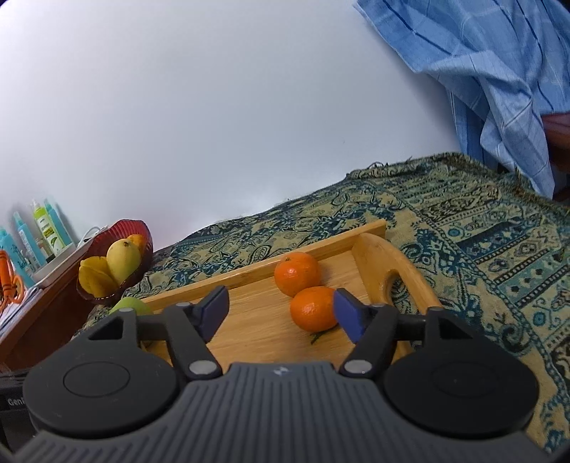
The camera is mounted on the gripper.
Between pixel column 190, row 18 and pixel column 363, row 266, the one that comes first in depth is pixel column 363, row 266.
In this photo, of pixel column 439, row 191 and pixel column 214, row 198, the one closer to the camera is pixel column 439, row 191.
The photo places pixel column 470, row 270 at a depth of 7.1 inches.
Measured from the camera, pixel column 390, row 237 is 10.8 inches away.
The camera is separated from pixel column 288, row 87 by 21.0 inches.
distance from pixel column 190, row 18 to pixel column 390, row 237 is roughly 25.1 inches
